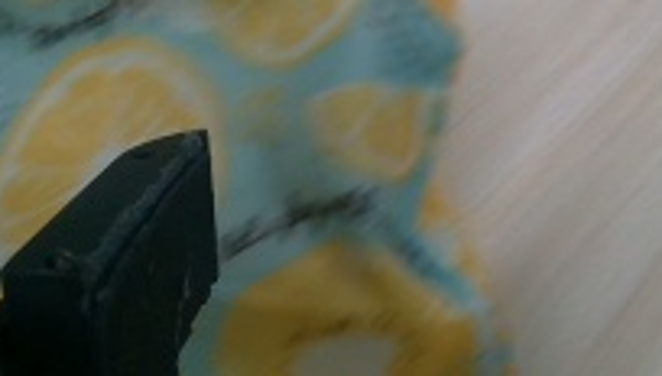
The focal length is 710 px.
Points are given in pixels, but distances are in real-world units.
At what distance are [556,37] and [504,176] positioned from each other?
0.044 m

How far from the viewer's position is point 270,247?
163 millimetres

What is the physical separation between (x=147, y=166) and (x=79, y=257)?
0.071 ft

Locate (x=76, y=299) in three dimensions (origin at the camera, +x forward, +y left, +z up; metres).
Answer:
(0.068, 0.023, -0.010)

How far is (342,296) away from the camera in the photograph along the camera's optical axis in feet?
0.526

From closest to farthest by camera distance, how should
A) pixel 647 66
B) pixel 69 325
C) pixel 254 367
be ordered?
pixel 69 325
pixel 254 367
pixel 647 66

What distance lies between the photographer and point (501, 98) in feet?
0.591

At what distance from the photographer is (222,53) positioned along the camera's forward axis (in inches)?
7.02

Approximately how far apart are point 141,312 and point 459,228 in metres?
0.103

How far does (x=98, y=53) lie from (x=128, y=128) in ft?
0.076

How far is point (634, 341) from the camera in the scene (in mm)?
156

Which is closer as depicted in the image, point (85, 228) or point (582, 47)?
point (85, 228)

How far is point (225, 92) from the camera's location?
0.175m

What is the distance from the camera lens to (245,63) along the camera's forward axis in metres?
0.177

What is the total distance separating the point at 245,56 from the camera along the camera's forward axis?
0.177m

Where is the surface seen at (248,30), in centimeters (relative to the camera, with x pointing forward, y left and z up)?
(17.8, 2.0, 4.0)

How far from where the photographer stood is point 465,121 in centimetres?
17.9

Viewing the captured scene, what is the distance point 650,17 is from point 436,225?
0.284 feet

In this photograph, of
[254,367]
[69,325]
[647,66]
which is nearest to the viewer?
[69,325]

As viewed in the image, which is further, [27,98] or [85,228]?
[27,98]

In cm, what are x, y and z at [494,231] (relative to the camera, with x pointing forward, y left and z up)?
(16.8, -4.0, -1.0)

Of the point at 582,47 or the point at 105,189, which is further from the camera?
the point at 582,47

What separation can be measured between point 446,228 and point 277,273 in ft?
0.132
